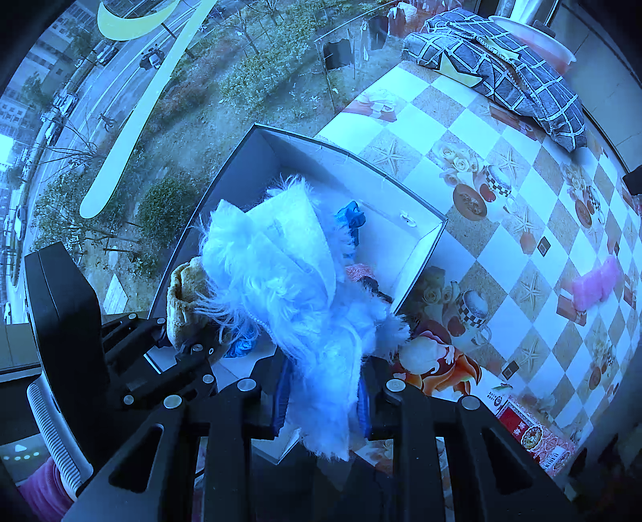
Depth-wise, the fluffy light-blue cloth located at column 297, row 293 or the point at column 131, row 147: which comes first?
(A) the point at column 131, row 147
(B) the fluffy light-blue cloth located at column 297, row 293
(B) the fluffy light-blue cloth located at column 297, row 293
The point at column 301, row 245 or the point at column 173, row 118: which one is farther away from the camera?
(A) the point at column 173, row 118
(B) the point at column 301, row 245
(A) the point at column 173, row 118
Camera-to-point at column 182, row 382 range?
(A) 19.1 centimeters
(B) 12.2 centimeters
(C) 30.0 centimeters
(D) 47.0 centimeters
(B) 12.2 centimeters
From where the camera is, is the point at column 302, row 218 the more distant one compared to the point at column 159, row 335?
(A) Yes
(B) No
(B) No
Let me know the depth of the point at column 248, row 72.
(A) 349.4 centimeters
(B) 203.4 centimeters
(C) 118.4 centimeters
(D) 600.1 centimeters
(C) 118.4 centimeters
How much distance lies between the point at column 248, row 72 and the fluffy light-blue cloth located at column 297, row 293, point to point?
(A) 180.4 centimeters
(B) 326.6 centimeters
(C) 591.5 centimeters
(A) 180.4 centimeters
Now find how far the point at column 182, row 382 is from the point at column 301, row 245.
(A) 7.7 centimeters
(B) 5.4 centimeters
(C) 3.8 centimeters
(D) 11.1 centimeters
(D) 11.1 centimeters
